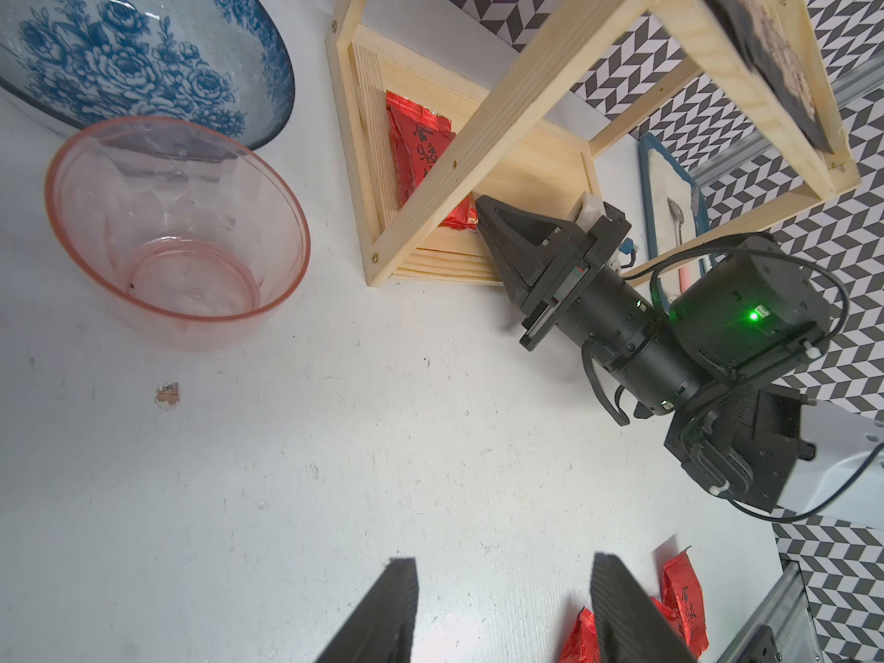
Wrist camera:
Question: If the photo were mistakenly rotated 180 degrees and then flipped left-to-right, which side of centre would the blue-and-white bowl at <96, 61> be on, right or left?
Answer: left

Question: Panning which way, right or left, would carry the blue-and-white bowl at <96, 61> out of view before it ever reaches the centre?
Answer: right

